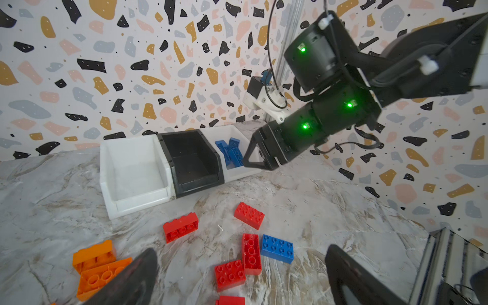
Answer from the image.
Give the true size of the blue lego at <277, 249> along its longest axis. Answer in a sentence. Based on the photo, the length of the blue lego at <277, 249> is estimated at 0.066 m.
Depth to the blue lego at <277, 249>, please. Answer in a sentence. Seen from the camera, the blue lego at <277, 249> lies at a depth of 0.337 m.
How far off is the blue brick at <234, 141> from whoever took this picture? Answer in a sentence. The blue brick at <234, 141> sits 0.529 m from the camera.
